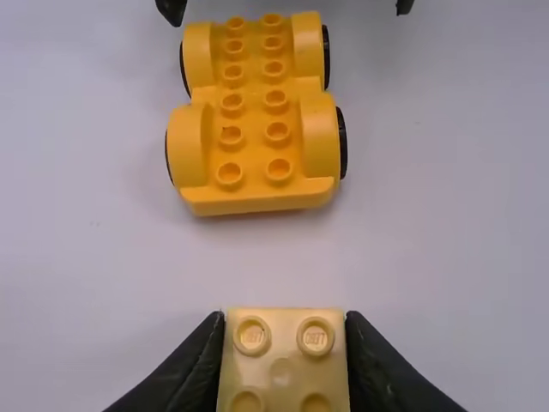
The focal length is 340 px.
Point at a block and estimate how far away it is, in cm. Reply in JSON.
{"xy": [285, 356], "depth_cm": 8.4}
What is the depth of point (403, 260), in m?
0.115
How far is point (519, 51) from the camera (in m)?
0.161
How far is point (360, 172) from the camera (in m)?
0.133
